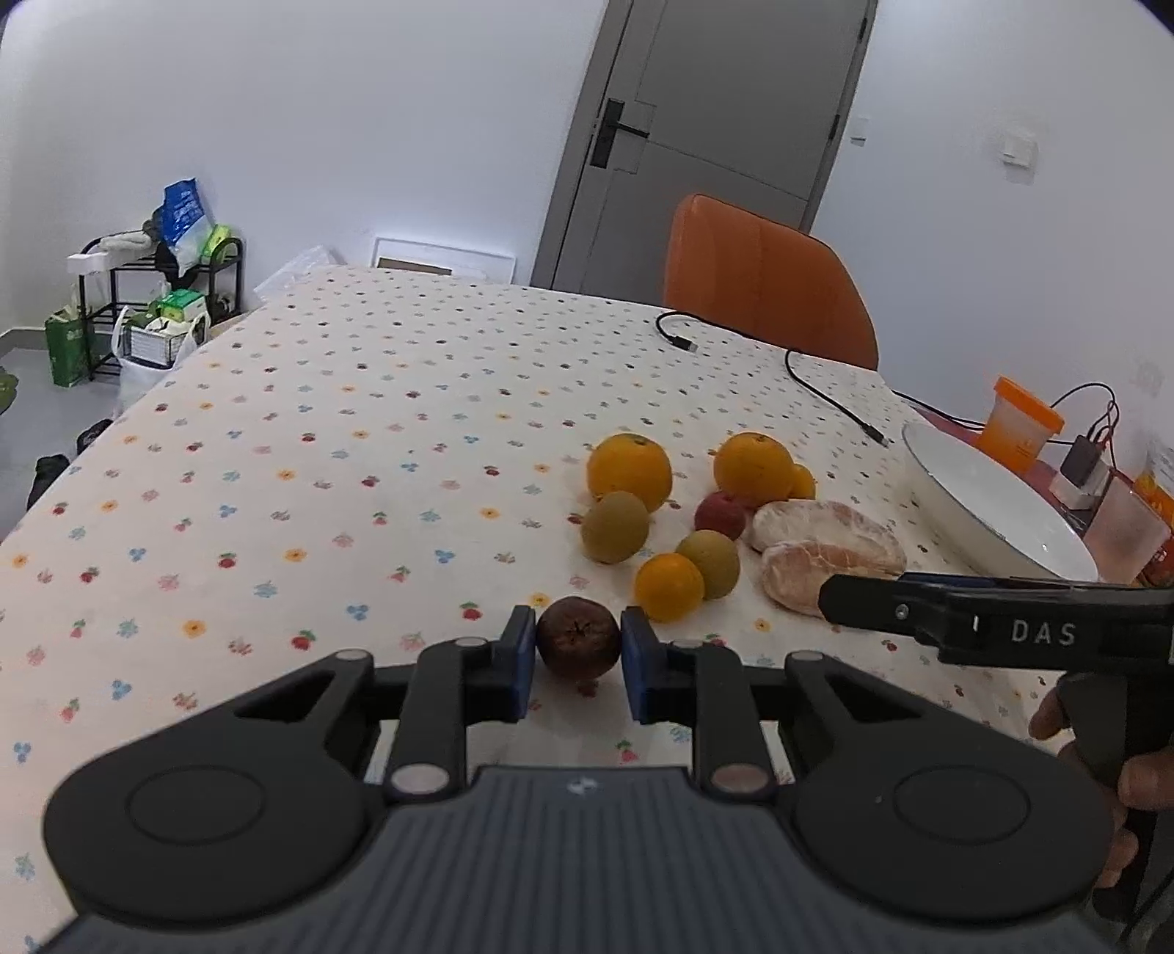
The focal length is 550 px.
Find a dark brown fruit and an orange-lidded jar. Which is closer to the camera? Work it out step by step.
Dark brown fruit: at (578, 646), depth ≈ 14.2 cm
Orange-lidded jar: at (1024, 426), depth ≈ 47.2 cm
Depths: 14.2 < 47.2
Answer: dark brown fruit
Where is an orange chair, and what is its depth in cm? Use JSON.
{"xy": [764, 283], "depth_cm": 78.5}
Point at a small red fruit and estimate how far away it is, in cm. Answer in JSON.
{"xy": [721, 514], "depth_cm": 24.6}
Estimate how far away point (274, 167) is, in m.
1.34
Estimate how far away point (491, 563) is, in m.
0.20
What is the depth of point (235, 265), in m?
1.46
